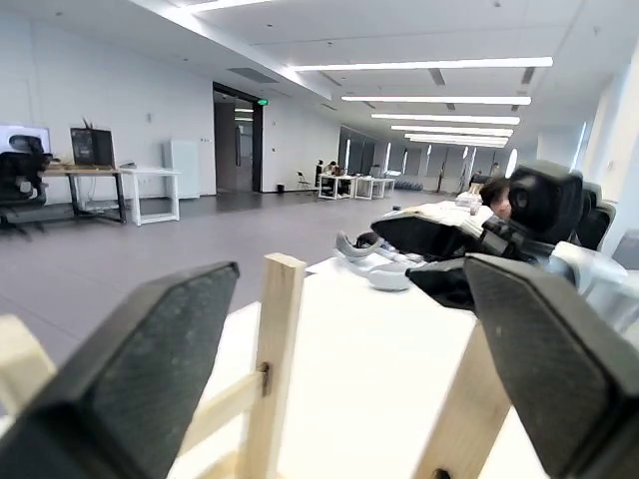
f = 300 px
pixel (188, 386) vs pixel (404, 216) nearer camera	Pixel (188, 386).
pixel (216, 320) depth estimate	84 mm.
viewer distance to pixel (157, 455)	61 mm.
pixel (531, 203) distance to camera	218 mm.
